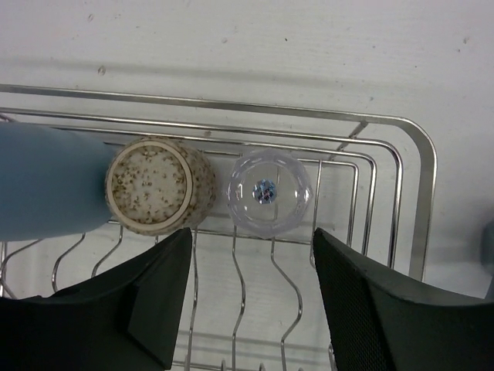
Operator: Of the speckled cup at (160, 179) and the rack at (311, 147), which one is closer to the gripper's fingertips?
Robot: the speckled cup
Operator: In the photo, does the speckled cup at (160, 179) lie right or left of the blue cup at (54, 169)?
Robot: right
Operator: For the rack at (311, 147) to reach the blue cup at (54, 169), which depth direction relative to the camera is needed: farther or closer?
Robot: closer
